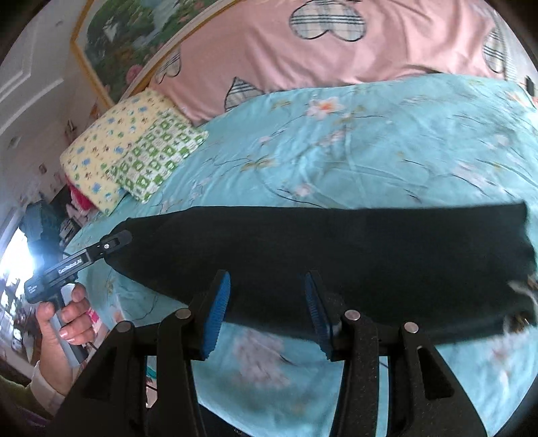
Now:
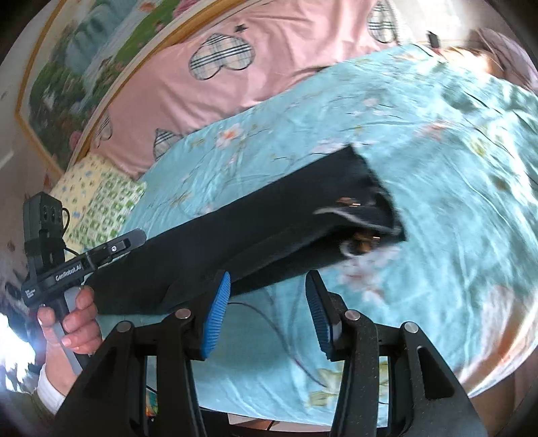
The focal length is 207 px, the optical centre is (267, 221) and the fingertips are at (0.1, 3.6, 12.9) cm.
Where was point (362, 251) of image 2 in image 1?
[514, 330]
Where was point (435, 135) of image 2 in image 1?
out of view
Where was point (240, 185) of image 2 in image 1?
[358, 177]
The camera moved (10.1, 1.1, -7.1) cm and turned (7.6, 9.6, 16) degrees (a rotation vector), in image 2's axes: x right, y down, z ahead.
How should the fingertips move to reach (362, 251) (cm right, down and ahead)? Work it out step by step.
In image 1: (514, 330)
Lens distortion: too large to triangulate
Estimated depth ≈ 12.8 cm
Right of the camera ≈ 6.4 cm
Down from the camera ≈ 2.0 cm
From the fingertips = (right, down, depth) − fingertips = (6.4, 2.0, 12.8) − (0.1, 3.6, 12.9) = (6.3, -1.6, -0.1) cm
If I closed now, would that point be between the fingertips? no
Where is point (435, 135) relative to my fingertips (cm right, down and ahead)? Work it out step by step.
In image 1: out of view, so can't triangulate
Estimated depth ≈ 14.9 cm
Right of the camera ≈ 17.7 cm
Down from the camera ≈ -9.1 cm
From the fingertips = (right, down, depth) − fingertips = (17.7, -9.1, 14.9) − (0.1, 3.6, 12.9) = (17.6, -12.7, 2.0) cm
If I closed now, would that point be between the fingertips? no
